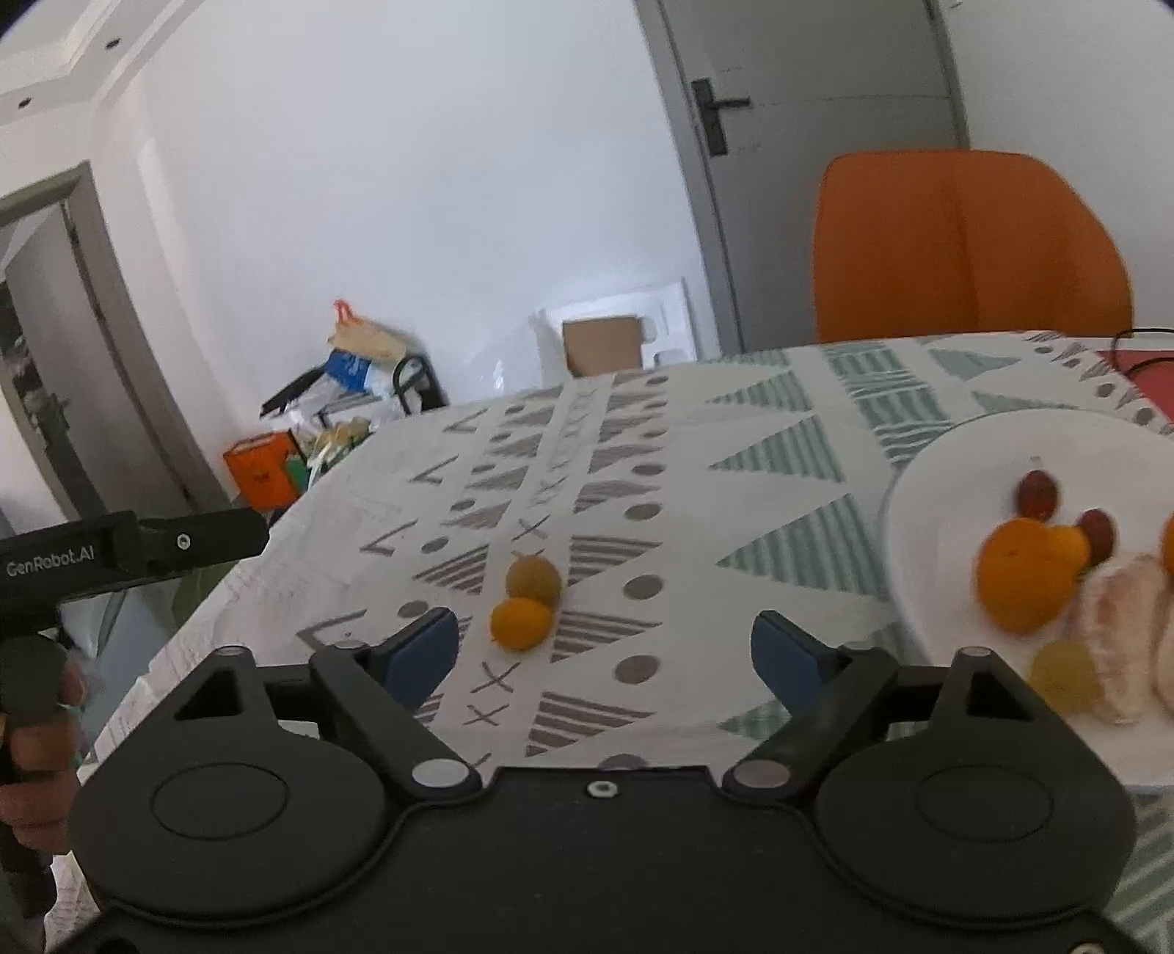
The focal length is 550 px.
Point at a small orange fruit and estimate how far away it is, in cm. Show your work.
Position in the image: (519, 624)
Endpoints: (490, 616), (549, 631)
Apparent size = sqrt((549 - 490)^2 + (631 - 616)^2) = 61 px
Real size: about 2.7 cm
Distance from the camera = focal length * real size / apparent size = 550 * 2.7 / 61 = 24.3 cm
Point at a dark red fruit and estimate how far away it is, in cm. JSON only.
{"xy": [1037, 494], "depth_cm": 19.3}
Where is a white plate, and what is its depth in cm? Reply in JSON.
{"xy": [955, 492], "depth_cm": 20.6}
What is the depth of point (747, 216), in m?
1.408
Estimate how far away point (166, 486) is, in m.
2.219
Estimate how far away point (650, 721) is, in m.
0.191
